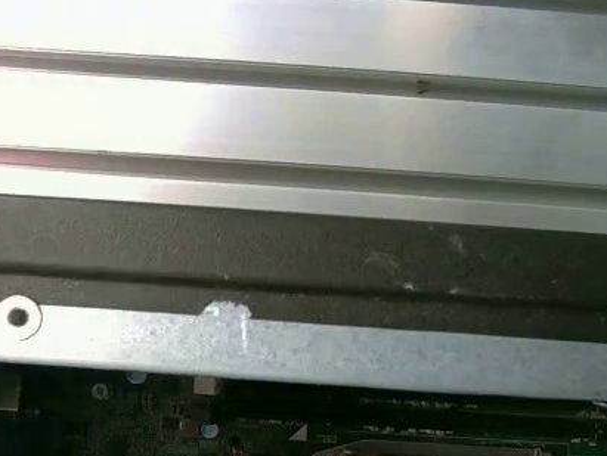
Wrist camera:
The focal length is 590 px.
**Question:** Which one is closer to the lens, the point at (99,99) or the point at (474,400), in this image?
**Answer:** The point at (474,400).

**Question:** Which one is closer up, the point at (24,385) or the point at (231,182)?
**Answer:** The point at (24,385).

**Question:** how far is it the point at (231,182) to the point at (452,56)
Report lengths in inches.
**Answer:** 4.1 inches.

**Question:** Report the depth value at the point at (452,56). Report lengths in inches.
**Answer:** 9.5 inches.

